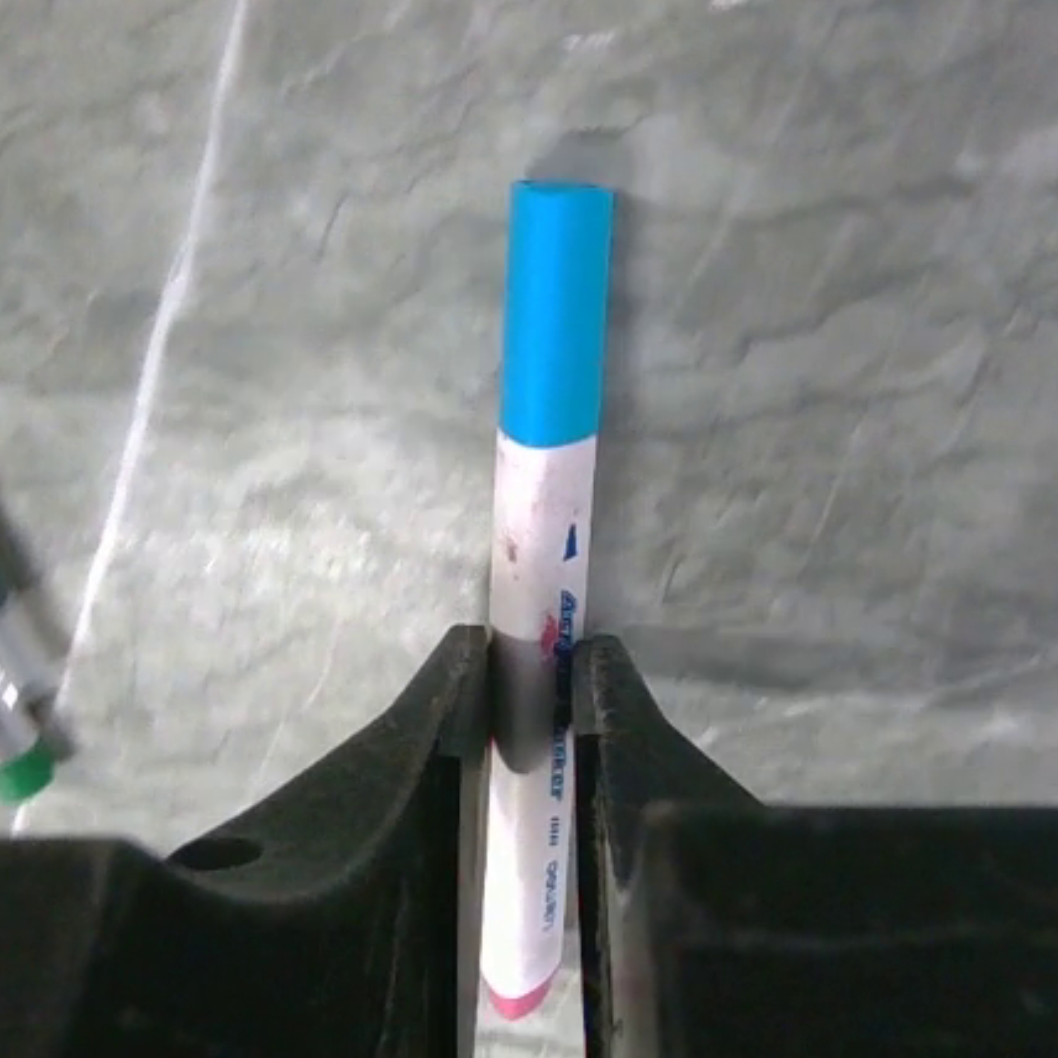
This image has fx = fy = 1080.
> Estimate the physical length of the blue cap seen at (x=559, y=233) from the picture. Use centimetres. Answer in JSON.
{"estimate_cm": 3.1}
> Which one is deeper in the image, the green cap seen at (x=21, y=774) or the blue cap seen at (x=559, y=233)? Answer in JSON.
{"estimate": "green cap"}
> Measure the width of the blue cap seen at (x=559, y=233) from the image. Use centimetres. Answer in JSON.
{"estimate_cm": 1.2}
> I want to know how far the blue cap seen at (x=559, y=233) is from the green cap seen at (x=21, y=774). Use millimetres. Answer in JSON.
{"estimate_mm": 123}
